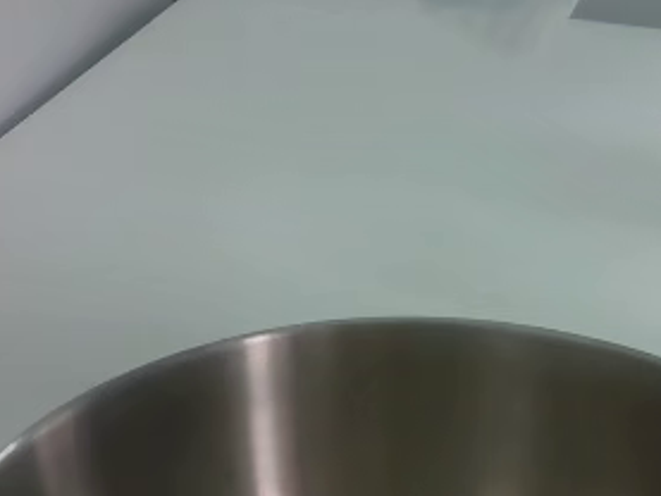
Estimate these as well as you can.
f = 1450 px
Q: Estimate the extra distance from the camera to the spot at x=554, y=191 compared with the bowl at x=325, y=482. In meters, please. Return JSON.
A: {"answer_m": 0.238}
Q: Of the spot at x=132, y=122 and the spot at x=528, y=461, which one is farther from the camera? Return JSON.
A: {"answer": "spot at x=132, y=122"}
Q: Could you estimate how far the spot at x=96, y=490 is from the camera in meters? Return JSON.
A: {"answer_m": 0.354}
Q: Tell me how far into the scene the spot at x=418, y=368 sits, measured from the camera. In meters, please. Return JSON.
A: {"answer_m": 0.396}
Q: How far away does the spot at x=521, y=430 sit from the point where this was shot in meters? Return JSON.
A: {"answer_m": 0.392}
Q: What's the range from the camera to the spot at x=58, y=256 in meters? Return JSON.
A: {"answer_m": 0.584}
